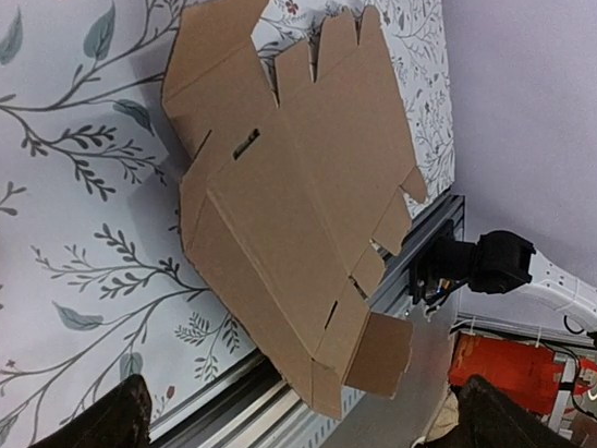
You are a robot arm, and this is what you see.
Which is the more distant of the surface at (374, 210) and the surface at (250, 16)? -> From the camera's viewpoint, the farther of the surface at (374, 210) and the surface at (250, 16) is the surface at (374, 210).
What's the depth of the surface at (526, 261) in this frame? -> The scene depth at the surface at (526, 261) is 46.1 centimetres.
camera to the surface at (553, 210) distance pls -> The range from the camera to the surface at (553, 210) is 59.7 centimetres.
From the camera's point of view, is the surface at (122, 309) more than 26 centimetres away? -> no
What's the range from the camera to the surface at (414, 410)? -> Measured from the camera, the surface at (414, 410) is 62.3 centimetres away.
